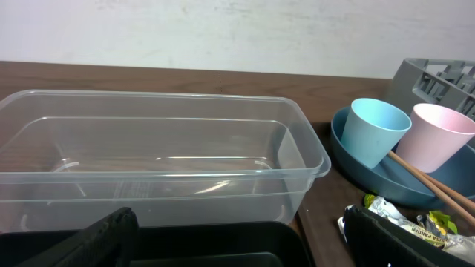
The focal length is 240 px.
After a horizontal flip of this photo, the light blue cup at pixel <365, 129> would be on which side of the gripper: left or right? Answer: left
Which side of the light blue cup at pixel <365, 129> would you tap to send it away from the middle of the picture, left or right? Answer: left
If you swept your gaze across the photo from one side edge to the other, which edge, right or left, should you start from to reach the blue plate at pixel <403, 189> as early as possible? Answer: right
